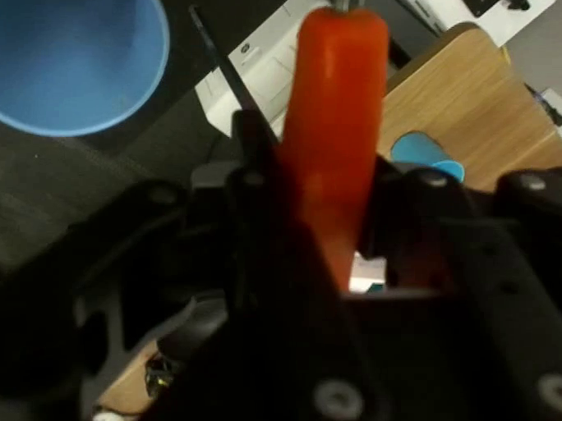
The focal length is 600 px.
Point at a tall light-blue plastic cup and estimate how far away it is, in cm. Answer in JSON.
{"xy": [58, 40], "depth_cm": 33.1}
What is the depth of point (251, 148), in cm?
15.2
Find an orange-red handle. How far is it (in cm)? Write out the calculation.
Position in the image: (333, 90)
Edges: (283, 138), (375, 153)
Span in the image = √((375 - 283)² + (153 - 138)²) = 93 px
Real span ≈ 2.2 cm
Depth = focal length × real span / span in the image = 600 × 2.2 / 93 = 14.2 cm
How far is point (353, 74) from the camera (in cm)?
13.2
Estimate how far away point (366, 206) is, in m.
0.144
